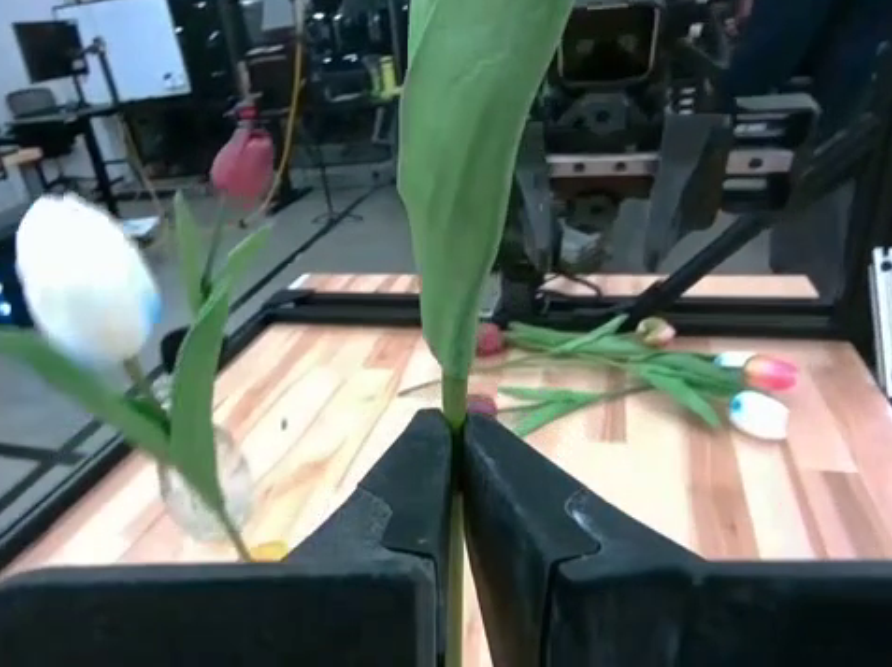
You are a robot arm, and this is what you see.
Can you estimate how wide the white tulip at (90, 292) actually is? 1.2 inches
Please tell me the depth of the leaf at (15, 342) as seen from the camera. 6.6 inches
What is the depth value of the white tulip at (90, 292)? 6.2 inches
